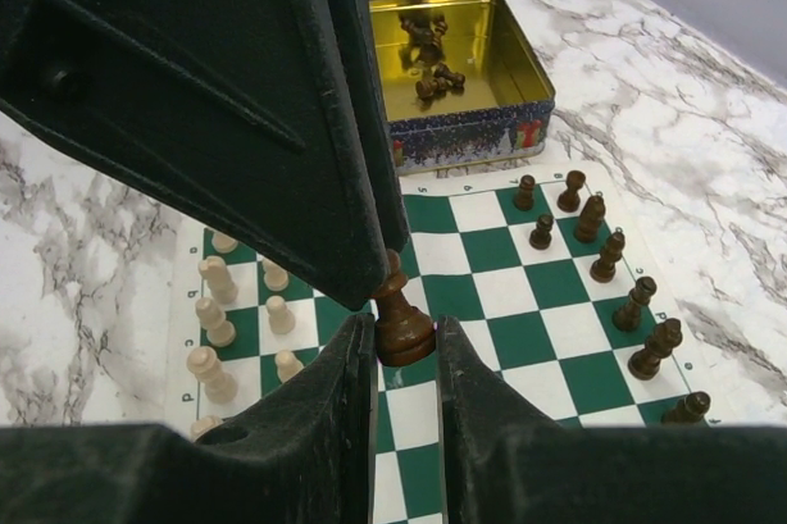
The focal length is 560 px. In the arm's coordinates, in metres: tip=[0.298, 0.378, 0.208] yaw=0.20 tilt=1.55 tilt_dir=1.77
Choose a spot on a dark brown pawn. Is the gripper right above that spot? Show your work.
Dark brown pawn: pixel (403, 324)
Where the gripper would land: (403, 513)
Offset right in the picture ≈ -0.001 m
Offset up in the picture ≈ -0.009 m (measured parallel to the ground, though from here the point appears above the landing spot)
Picture right, in the arm's axes = (cos(yaw), sin(yaw)) = (cos(0.20), sin(0.20)) = (0.980, 0.199)
Picture up, in the arm's axes = (-sin(yaw), cos(yaw)) = (-0.199, 0.980)
Move = offset right × picture right + offset up × picture up = -0.001 × (0.980, 0.199) + (-0.009) × (-0.199, 0.980) = (0.001, -0.009) m
Target = tip + move = (0.298, 0.378) + (0.001, -0.009) = (0.299, 0.369) m
Length of the move = √(0.001² + (-0.009)²) = 0.009 m
Lined up (within 0.02 m)? 0.009 < 0.02, so yes
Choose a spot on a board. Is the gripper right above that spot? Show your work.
Board: pixel (531, 308)
Where the gripper would land: (403, 513)
Offset right in the picture ≈ 0.083 m
Offset up in the picture ≈ 0.128 m
Picture right, in the arm's axes = (cos(yaw), sin(yaw)) = (cos(0.20), sin(0.20)) = (0.980, 0.199)
Picture up, in the arm's axes = (-sin(yaw), cos(yaw)) = (-0.199, 0.980)
Move = offset right × picture right + offset up × picture up = 0.083 × (0.980, 0.199) + 0.128 × (-0.199, 0.980) = (0.056, 0.142) m
Target = tip + move = (0.298, 0.378) + (0.056, 0.142) = (0.354, 0.520) m
Length of the move = √(0.056² + 0.142²) = 0.153 m
Lined up (within 0.02 m)? 0.153 ≥ 0.02, so no
